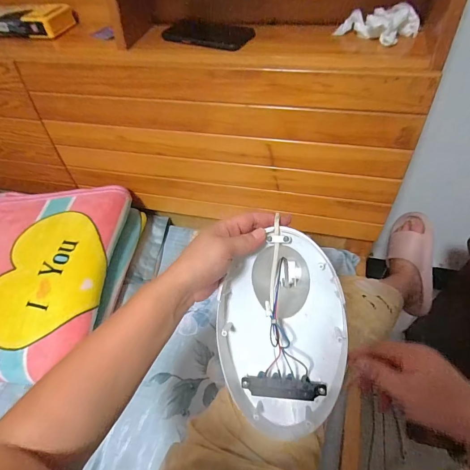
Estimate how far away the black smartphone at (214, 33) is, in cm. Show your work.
Edge pixels: (165, 29), (249, 40)
Physical size parallel to the image plane ≈ 15.3 cm
Size in the image = √((249 − 165)² + (40 − 29)²) = 85 px
Focal length ≈ 320 px
Distance = focal length × physical size ÷ size in the image = 320 × 15.3 ÷ 85 = 57.6 cm
